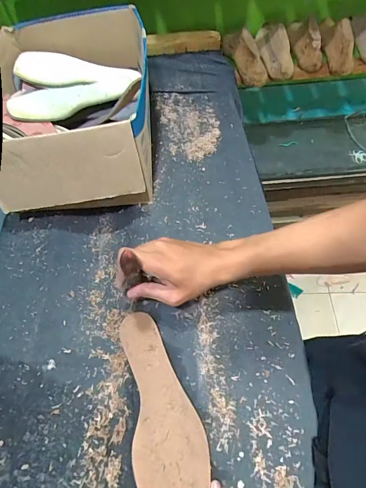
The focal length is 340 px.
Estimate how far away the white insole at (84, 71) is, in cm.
68.2
